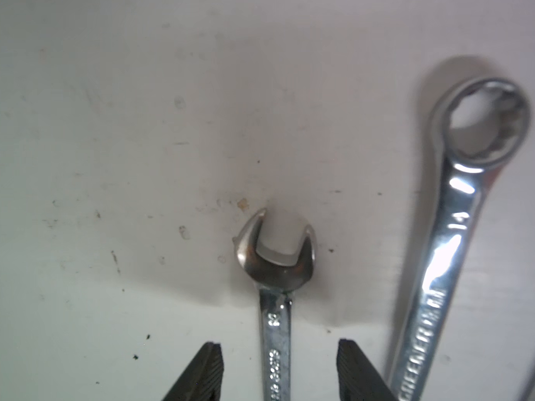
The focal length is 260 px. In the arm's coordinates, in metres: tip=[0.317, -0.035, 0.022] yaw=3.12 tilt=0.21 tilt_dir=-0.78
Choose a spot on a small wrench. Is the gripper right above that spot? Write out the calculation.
Small wrench: pixel (276, 276)
Spot straight below the gripper: (287, 326)
Gap right in the picture ≈ -0.004 m
Gap up in the picture ≈ 0.026 m
Picture right, in the arm's axes = (cos(yaw), sin(yaw)) = (cos(3.12), sin(3.12)) = (-1.000, 0.022)
Picture up, in the arm's axes = (-sin(yaw), cos(yaw)) = (-0.022, -1.000)
Move = gap right × picture right + gap up × picture up = -0.004 × (-1.000, 0.022) + 0.026 × (-0.022, -1.000) = (0.003, -0.026) m
Goal = tip + move = (0.317, -0.035) + (0.003, -0.026) = (0.320, -0.061) m
Distance to move = √(0.003² + (-0.026)²) = 0.026 m
Lined up (within 0.02 m)? 0.026 ≥ 0.02, so no
